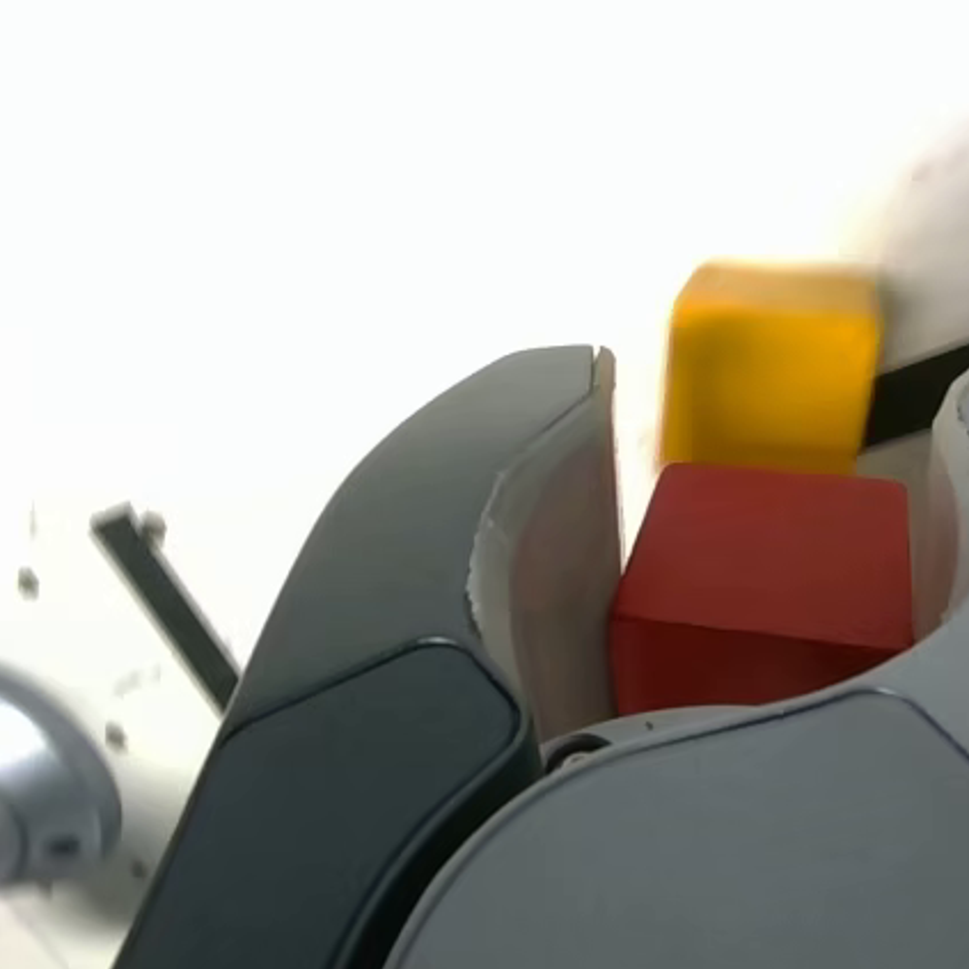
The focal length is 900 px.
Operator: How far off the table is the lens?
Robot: 21.0 centimeters
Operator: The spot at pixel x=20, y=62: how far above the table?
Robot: 0.0 centimeters
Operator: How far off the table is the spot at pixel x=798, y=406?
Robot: 4.1 centimeters
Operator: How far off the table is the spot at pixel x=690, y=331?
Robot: 4.0 centimeters
